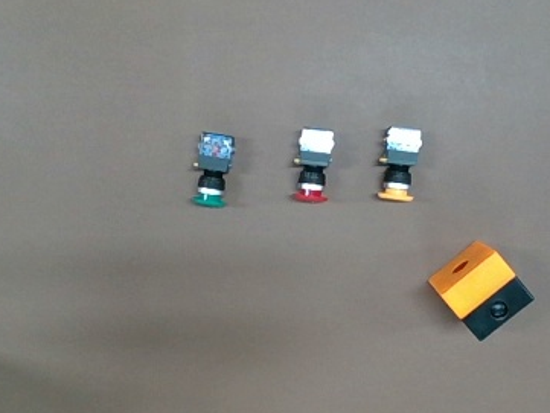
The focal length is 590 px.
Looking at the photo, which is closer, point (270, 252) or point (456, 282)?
point (456, 282)

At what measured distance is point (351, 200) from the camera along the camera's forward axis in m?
0.659

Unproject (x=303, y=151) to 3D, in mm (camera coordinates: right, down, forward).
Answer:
(31, -58, 629)

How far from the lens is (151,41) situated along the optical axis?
65.7 cm

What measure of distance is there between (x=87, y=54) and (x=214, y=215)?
0.226 meters

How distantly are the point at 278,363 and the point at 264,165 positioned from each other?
231 mm

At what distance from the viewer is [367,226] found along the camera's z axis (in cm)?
66.1

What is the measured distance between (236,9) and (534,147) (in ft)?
1.172

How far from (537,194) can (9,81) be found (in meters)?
0.601

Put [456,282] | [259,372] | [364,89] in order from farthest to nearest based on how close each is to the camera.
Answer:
[259,372], [364,89], [456,282]

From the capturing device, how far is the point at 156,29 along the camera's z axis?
655 mm

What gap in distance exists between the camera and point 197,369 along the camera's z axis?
693 mm

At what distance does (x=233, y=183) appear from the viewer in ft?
2.187

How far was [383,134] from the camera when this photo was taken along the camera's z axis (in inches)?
25.54

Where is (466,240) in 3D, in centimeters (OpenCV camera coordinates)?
(21.6, 3.8, 65.4)

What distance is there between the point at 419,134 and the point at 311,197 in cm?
13.2

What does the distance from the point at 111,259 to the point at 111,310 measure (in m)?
0.060

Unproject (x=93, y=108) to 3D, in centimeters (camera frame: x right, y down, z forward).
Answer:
(-20.2, -10.8, 67.0)

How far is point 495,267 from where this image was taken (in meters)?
0.579

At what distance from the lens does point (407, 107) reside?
0.643 m

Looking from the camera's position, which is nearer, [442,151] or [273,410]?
[442,151]

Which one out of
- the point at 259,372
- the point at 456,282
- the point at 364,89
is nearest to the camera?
the point at 456,282

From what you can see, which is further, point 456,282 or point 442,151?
point 442,151
